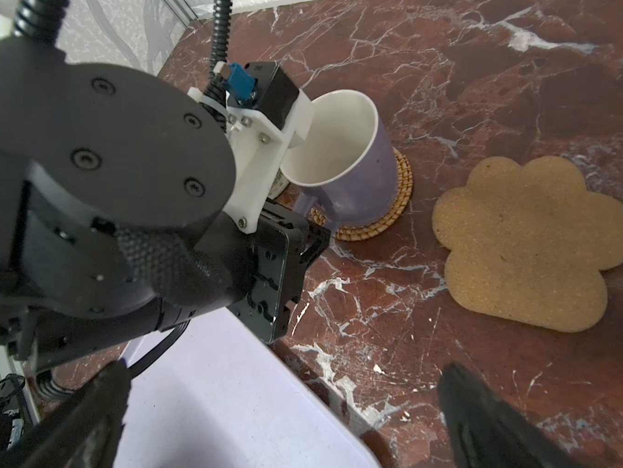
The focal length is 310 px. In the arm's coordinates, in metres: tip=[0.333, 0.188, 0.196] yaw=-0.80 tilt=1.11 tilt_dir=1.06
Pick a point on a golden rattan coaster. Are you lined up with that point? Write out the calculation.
Golden rattan coaster: at (393, 210)
Spot straight below the gripper: (404, 393)
Gap right in the picture ≈ 0.023 m, after correcting for the viewing angle (in raw pixels, the point is left of the landing spot)
Gap up in the picture ≈ 0.135 m
Picture right, in the arm's axes = (cos(yaw), sin(yaw)) = (cos(-0.80), sin(-0.80)) = (0.697, -0.717)
Picture up, in the arm's axes = (-sin(yaw), cos(yaw)) = (0.717, 0.697)
Move = gap right · picture right + gap up · picture up = 0.023 · (0.697, -0.717) + 0.135 · (0.717, 0.697) = (0.113, 0.078) m
Target = tip + move = (0.333, 0.188) + (0.113, 0.078) = (0.446, 0.266) m
Length of the move = √(0.113² + 0.078²) = 0.137 m
Lined up (within 0.02 m)? 0.137 ≥ 0.02, so no
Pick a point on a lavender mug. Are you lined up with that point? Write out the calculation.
Lavender mug: at (355, 177)
Spot straight below the gripper: (404, 393)
Gap right in the picture ≈ 0.012 m, after correcting for the viewing angle (in raw pixels, the point is left of the landing spot)
Gap up in the picture ≈ 0.124 m
Picture right, in the arm's axes = (cos(yaw), sin(yaw)) = (cos(-0.80), sin(-0.80)) = (0.697, -0.717)
Picture up, in the arm's axes = (-sin(yaw), cos(yaw)) = (0.717, 0.697)
Move = gap right · picture right + gap up · picture up = 0.012 · (0.697, -0.717) + 0.124 · (0.717, 0.697) = (0.097, 0.078) m
Target = tip + move = (0.333, 0.188) + (0.097, 0.078) = (0.430, 0.266) m
Length of the move = √(0.097² + 0.078²) = 0.124 m
Lined up (within 0.02 m)? 0.124 ≥ 0.02, so no
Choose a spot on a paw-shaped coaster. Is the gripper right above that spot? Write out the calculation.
Paw-shaped coaster: at (533, 244)
Spot straight below the gripper: (404, 393)
Gap right in the picture ≈ 0.111 m
Gap up in the picture ≈ 0.084 m
Picture right, in the arm's axes = (cos(yaw), sin(yaw)) = (cos(-0.80), sin(-0.80)) = (0.697, -0.717)
Picture up, in the arm's axes = (-sin(yaw), cos(yaw)) = (0.717, 0.697)
Move = gap right · picture right + gap up · picture up = 0.111 · (0.697, -0.717) + 0.084 · (0.717, 0.697) = (0.138, -0.021) m
Target = tip + move = (0.333, 0.188) + (0.138, -0.021) = (0.471, 0.167) m
Length of the move = √(0.138² + (-0.021)²) = 0.140 m
Lined up (within 0.02 m)? 0.140 ≥ 0.02, so no
